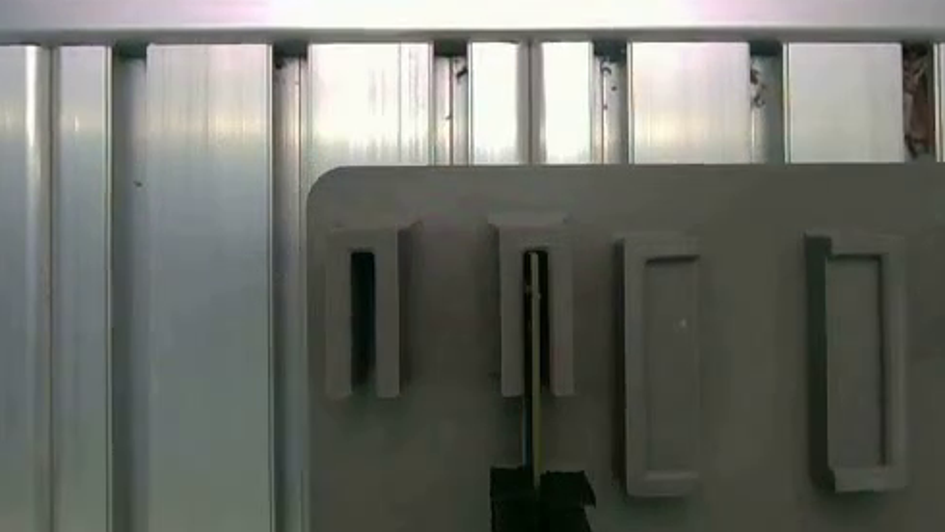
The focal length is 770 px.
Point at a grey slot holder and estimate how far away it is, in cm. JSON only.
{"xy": [828, 249], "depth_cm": 17.2}
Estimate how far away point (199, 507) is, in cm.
18.4
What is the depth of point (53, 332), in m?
0.186
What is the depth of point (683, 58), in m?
0.192
